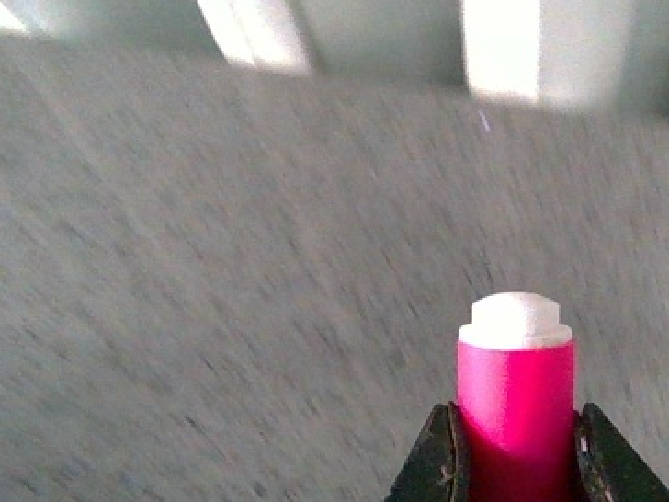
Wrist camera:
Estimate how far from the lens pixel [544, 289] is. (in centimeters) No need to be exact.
26

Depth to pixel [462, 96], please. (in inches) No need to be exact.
13

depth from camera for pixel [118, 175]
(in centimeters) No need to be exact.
34

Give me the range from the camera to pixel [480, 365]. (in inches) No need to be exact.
4

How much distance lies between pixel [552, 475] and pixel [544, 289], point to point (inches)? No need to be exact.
7

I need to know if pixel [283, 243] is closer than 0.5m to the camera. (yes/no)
Yes

